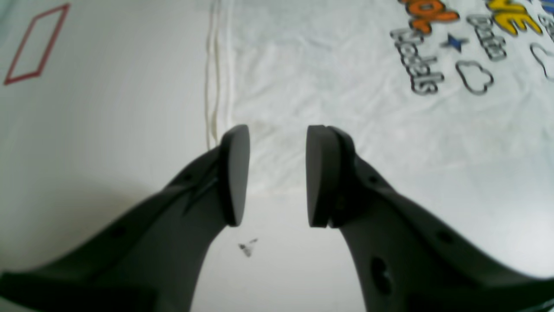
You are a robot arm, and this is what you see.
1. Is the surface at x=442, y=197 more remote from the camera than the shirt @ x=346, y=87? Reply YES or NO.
NO
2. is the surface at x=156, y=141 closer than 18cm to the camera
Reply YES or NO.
NO
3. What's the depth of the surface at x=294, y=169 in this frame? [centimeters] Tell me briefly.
Roughly 23.7cm from the viewpoint.
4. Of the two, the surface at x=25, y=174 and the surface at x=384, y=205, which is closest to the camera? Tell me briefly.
The surface at x=384, y=205, I think.
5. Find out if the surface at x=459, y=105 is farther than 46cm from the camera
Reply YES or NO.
NO
